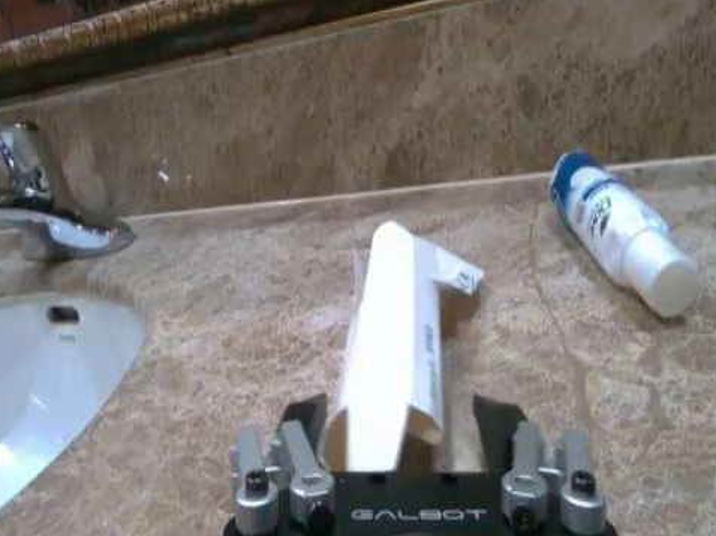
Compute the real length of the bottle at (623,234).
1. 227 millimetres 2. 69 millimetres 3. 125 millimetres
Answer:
3
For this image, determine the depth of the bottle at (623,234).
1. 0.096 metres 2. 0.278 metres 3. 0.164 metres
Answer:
2
